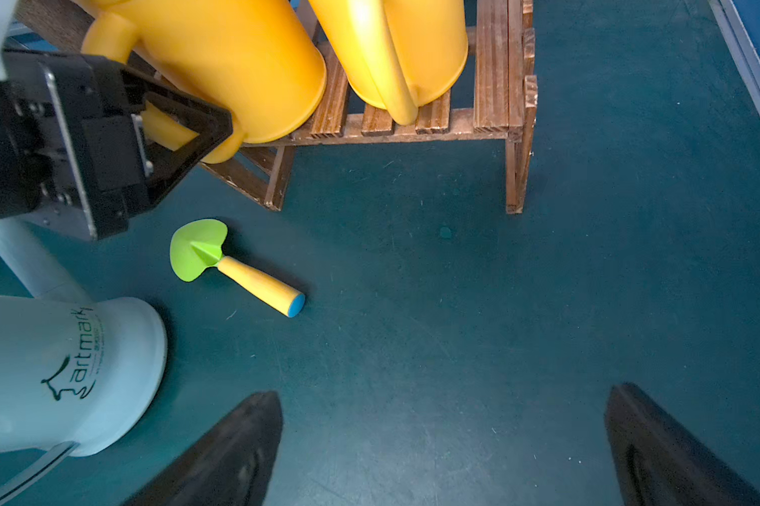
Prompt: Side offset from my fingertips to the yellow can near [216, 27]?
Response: 11.5 centimeters to the left

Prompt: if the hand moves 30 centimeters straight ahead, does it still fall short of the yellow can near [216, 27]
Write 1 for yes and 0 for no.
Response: 0

